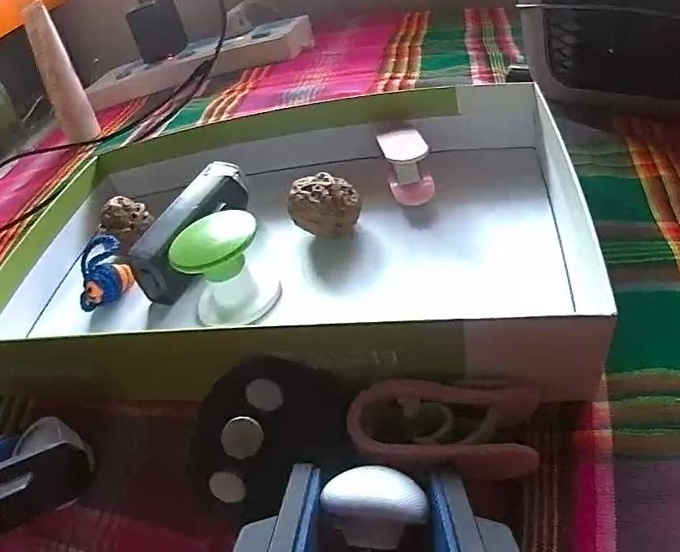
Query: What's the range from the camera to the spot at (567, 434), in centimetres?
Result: Around 12.6 cm
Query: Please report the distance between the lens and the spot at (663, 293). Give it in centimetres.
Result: Around 15.4 cm
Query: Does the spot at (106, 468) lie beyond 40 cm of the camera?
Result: No
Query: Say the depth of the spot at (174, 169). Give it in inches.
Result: Around 10.8 in
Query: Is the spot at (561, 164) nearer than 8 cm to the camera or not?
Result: No
